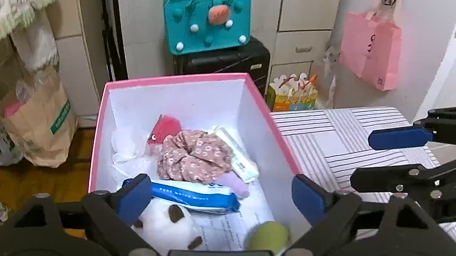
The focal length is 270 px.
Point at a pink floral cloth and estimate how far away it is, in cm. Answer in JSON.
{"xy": [191, 155], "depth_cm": 29.7}
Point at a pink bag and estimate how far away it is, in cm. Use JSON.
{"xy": [371, 36], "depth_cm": 94.3}
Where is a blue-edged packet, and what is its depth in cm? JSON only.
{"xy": [194, 195], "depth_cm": 27.0}
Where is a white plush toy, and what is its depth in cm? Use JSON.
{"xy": [165, 225], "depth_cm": 23.9}
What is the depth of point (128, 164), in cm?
32.1
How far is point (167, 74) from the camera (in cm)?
115.9
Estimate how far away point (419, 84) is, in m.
0.795
